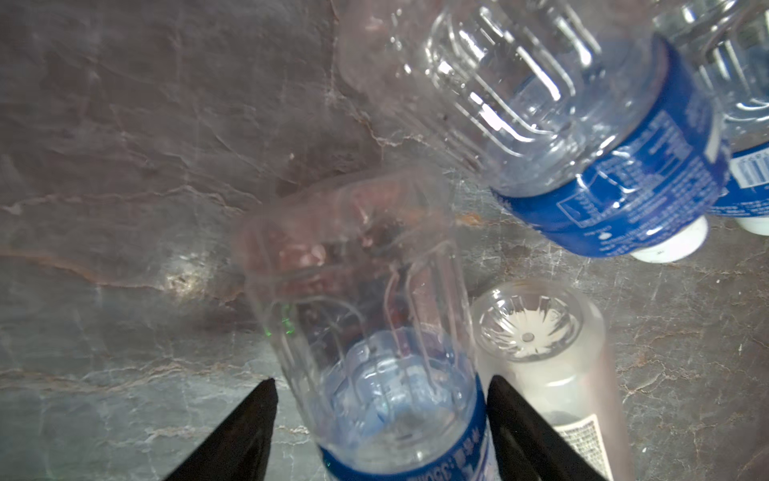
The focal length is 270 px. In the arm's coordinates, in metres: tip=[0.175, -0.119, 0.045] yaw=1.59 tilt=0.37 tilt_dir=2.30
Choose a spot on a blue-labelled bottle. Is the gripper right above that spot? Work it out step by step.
Blue-labelled bottle: pixel (559, 99)
Going straight down, the gripper lands at: (355, 332)
Error right in the image ≈ 0.043 m
Error up in the image ≈ 0.088 m
Image right, in the arm's axes = (cos(yaw), sin(yaw)) = (cos(1.59), sin(1.59)) = (-0.019, 1.000)
Image up, in the arm's axes = (-sin(yaw), cos(yaw)) = (-1.000, -0.019)
Move = error right × image right + error up × image up = 0.043 × (-0.019, 1.000) + 0.088 × (-1.000, -0.019) = (-0.089, 0.041) m
Target = tip + move = (0.175, -0.119) + (-0.089, 0.041) = (0.086, -0.078) m
Distance to move = √((-0.089)² + 0.041²) = 0.098 m
Lined up (within 0.02 m)? 0.098 ≥ 0.02, so no
